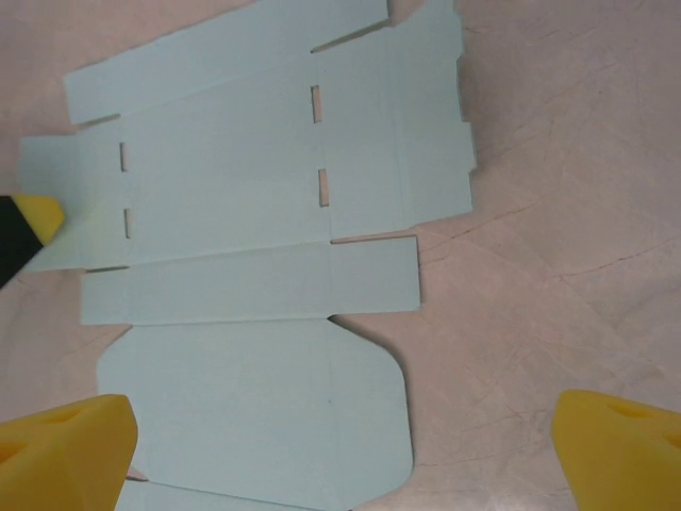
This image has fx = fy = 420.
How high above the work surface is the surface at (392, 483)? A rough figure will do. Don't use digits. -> zero millimetres
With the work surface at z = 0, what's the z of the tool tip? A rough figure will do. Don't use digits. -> one hundred thirteen millimetres
